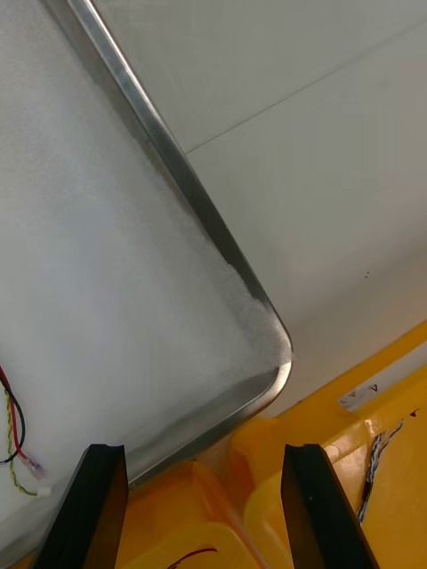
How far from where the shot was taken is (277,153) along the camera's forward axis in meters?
0.235

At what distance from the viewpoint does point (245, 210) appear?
238 mm

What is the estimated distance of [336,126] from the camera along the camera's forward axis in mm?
240

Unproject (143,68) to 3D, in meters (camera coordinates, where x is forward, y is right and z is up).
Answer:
(0.210, -0.038, 0.131)

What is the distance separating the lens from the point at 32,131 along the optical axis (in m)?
0.202

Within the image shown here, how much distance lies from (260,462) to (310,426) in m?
0.041

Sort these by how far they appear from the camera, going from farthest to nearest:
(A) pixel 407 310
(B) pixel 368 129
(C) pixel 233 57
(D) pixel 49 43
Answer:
(A) pixel 407 310, (B) pixel 368 129, (C) pixel 233 57, (D) pixel 49 43

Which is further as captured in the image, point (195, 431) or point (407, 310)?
point (407, 310)

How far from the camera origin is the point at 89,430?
0.779ft

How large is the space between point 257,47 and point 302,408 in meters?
0.248

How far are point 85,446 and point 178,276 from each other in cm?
13.4

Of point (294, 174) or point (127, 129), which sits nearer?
point (127, 129)

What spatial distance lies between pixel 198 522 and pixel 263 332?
0.117m

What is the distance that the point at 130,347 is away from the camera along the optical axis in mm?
233

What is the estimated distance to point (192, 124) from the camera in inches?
8.73

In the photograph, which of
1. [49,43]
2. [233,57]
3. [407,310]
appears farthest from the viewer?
[407,310]

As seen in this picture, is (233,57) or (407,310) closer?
(233,57)

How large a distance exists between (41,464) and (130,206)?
0.600 feet

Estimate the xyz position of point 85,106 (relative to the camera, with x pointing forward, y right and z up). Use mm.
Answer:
(206, -71, 105)

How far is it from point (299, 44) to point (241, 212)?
0.114 meters

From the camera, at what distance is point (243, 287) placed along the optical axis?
213 mm

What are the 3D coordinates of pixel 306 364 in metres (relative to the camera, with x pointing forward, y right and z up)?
(0.267, 0.076, -0.061)

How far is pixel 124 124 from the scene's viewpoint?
211 mm
